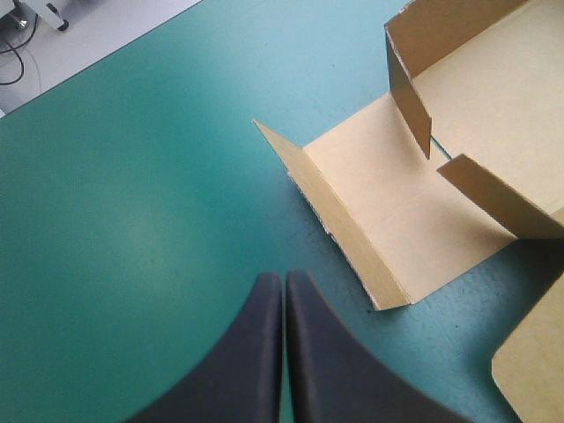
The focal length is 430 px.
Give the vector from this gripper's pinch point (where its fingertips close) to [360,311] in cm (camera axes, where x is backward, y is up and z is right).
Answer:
(-25.5, -7.3, 6.9)

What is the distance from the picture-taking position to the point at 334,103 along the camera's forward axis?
0.450 m

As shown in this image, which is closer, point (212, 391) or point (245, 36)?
point (212, 391)

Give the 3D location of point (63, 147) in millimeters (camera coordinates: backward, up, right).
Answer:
(-524, 50, -256)

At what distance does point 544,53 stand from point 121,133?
0.444m

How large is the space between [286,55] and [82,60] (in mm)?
1555

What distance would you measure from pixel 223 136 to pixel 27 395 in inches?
12.64

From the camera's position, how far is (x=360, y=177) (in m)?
0.415

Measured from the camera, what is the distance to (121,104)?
0.523 meters

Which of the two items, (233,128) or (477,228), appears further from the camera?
(233,128)

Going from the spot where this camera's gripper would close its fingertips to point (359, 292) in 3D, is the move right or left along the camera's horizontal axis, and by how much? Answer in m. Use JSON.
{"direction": "right", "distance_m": 0.070}

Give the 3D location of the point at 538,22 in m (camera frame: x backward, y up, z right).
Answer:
(-0.419, 0.160, 0.248)

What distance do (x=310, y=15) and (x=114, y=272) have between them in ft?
1.155

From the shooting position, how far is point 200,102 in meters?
0.494

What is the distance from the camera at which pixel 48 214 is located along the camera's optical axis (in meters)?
0.496

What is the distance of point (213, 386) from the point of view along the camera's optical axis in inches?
2.66

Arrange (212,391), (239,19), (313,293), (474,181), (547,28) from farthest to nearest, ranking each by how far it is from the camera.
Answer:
1. (239,19)
2. (547,28)
3. (474,181)
4. (313,293)
5. (212,391)

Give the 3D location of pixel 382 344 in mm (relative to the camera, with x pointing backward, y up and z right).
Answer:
(-363, -128, 86)

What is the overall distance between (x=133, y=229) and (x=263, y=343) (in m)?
0.409

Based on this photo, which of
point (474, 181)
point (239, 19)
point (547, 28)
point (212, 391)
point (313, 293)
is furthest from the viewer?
point (239, 19)

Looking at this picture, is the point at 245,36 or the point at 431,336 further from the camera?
the point at 245,36

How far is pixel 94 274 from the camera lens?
0.455 metres

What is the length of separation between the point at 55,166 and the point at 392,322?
0.412 meters

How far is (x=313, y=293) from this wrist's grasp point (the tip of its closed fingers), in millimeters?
21

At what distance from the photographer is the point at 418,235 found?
38.3 centimetres

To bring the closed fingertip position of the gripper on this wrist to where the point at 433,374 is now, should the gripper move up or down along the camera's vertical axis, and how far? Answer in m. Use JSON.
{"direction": "down", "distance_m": 0.114}

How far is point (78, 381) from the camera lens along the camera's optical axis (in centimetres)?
42.0
